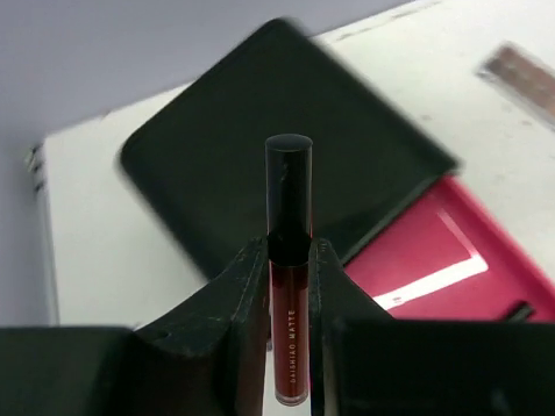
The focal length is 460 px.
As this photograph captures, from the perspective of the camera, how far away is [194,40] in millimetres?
528

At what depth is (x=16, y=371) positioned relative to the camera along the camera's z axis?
3.4cm

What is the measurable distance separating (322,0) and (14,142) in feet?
1.42

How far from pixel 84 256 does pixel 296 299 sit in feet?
1.52

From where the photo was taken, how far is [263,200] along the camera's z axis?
1.034 ft

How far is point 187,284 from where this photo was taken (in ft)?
1.66

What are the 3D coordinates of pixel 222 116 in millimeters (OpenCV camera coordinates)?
(-41, -69, 344)

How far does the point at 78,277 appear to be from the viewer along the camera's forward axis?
0.54m

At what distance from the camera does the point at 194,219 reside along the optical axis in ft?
1.07

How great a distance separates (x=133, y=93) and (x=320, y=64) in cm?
32.0

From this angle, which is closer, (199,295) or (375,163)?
(199,295)

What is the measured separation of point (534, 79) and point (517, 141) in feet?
0.26

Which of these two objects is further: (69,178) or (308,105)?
(69,178)

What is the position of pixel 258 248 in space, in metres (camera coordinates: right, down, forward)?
(-0.005, 0.012, 0.132)

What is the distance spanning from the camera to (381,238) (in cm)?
32.6

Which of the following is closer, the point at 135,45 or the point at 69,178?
the point at 135,45

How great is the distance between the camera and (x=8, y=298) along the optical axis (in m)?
0.53

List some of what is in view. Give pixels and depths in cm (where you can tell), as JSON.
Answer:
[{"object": "thin red lip stick", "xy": [290, 322], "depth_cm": 14.9}, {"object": "black chest", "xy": [268, 131]}]
